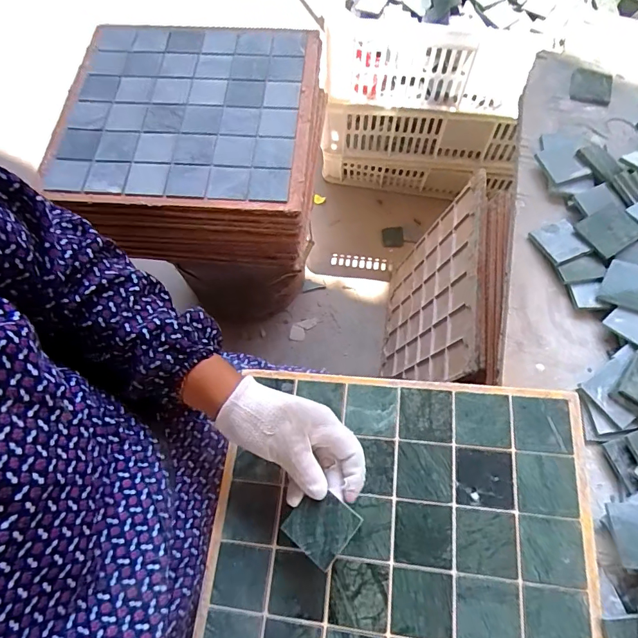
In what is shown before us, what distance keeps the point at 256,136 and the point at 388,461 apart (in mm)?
431

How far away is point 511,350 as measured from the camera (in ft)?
1.49

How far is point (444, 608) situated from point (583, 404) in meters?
0.23

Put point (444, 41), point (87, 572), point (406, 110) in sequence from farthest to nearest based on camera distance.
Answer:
point (406, 110) → point (444, 41) → point (87, 572)

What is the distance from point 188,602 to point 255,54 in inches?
25.70

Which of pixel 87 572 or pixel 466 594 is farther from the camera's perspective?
pixel 466 594

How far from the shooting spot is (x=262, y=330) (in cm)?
100.4

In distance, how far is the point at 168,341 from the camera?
1.162 feet

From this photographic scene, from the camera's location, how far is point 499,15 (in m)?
0.76

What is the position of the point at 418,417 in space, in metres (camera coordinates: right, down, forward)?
(0.097, 0.096, 0.431)

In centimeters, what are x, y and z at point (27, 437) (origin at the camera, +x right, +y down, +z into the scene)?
(-16.2, 6.6, 24.5)

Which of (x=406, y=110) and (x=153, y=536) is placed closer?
(x=153, y=536)

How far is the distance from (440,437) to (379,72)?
2.062 ft

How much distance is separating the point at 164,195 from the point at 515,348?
44.1 cm

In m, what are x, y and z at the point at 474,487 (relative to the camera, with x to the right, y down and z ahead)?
(0.141, 0.152, 0.399)

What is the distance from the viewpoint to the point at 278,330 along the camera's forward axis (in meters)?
1.00

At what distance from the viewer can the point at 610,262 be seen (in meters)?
0.47

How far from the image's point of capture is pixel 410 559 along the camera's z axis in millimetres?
381

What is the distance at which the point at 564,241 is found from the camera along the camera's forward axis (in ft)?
1.59

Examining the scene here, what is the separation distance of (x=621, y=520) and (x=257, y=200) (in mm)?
493

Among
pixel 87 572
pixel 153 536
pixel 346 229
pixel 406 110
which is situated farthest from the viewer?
pixel 346 229

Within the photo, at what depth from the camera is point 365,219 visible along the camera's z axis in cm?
106.7

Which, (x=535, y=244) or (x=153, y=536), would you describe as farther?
(x=535, y=244)
